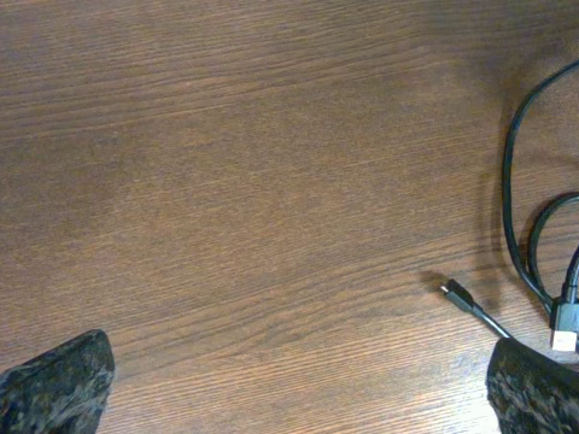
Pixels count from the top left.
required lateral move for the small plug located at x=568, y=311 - right
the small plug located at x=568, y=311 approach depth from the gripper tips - 0.125 m
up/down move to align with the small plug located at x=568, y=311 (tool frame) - 0.090 m down
